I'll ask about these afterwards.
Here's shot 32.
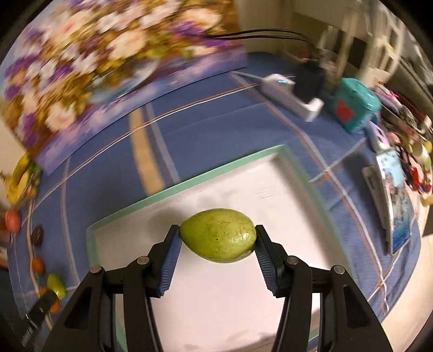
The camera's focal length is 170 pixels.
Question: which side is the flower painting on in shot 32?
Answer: Left.

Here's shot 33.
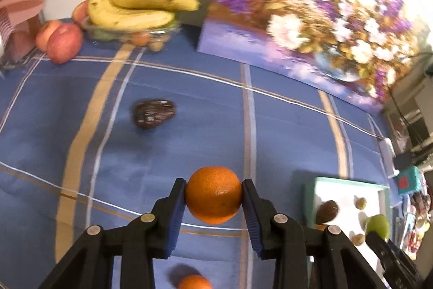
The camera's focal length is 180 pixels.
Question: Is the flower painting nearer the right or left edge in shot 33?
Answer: Right.

